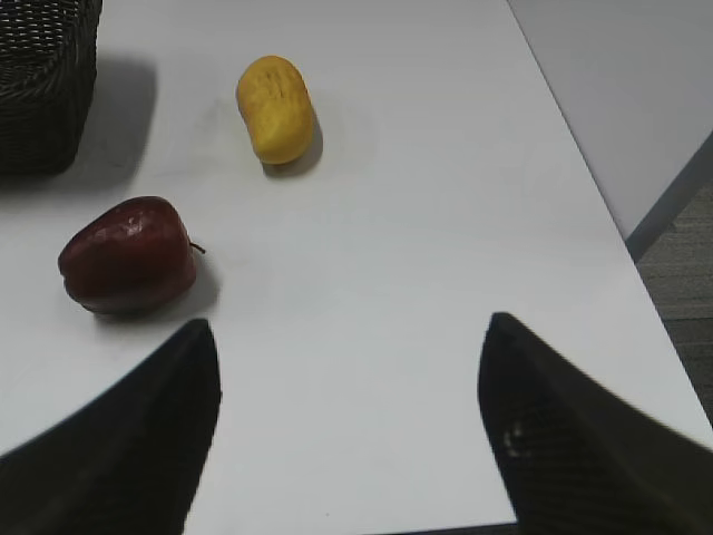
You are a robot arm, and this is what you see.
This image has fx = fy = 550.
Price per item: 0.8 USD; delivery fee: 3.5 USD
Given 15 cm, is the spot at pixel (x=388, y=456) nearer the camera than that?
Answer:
No
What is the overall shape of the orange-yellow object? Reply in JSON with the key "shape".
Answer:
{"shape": "elongated with rounded ends"}
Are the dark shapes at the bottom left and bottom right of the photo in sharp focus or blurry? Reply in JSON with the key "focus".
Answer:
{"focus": "blurry"}
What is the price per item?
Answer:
The price per item is 0.8 USD.
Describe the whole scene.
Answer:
A white tabletop holds a dark red fruit with a short stem and an orange-yellow fruit-like object, with part of a dark woven basket at the upper left. Two dark, blurry gripper fingers reach in from the bottom corners. Much of the table is empty.
